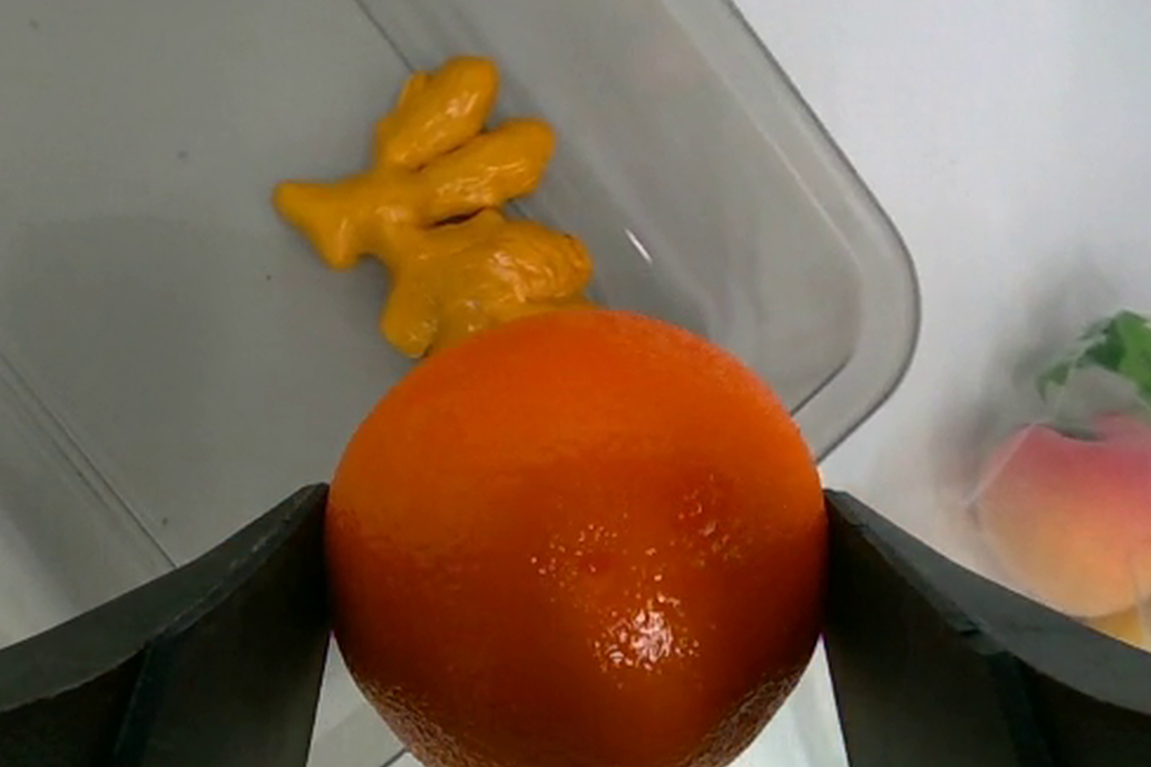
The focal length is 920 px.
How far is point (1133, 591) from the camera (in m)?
0.337
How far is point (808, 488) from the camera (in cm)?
12.6
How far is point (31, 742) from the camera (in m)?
0.062
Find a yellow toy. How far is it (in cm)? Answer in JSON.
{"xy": [438, 208], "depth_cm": 32.0}
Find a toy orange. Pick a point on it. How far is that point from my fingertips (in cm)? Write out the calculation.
Where the fingertips would meet: pixel (584, 513), depth ~ 14.9 cm
Toy orange: pixel (575, 528), depth ~ 10.8 cm
Forward = object depth - fingertip depth = 10.8 - 14.9 = -4.1 cm
Right of the fingertips ~ -0.1 cm
Down from the fingertips ~ -0.4 cm
Distance = sqrt(forward**2 + right**2 + down**2) = sqrt((-4.1)**2 + (-0.1)**2 + (-0.4)**2) = 4.1 cm
